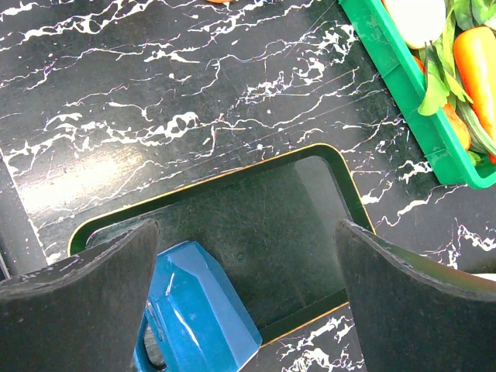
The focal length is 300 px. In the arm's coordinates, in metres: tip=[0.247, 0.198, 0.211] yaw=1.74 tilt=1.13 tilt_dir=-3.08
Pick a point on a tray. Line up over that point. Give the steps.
Tray: pixel (266, 216)
Where the gripper would land: (210, 249)
Offset right in the image ≈ 0.063 m
Offset up in the image ≈ 0.039 m
Image right, in the arm's axes = (cos(yaw), sin(yaw)) = (cos(1.74), sin(1.74)) = (-0.168, 0.986)
Image up, in the arm's axes = (-sin(yaw), cos(yaw)) = (-0.986, -0.168)
Move = offset right * image right + offset up * image up = 0.063 * (-0.168, 0.986) + 0.039 * (-0.986, -0.168) = (-0.049, 0.056) m
Target = tip + move = (0.247, 0.198) + (-0.049, 0.056) = (0.198, 0.254) m
Length of the move = sqrt((-0.049)^2 + 0.056^2) = 0.074 m
Lined up already (within 0.02 m)? 0.074 >= 0.02, so no
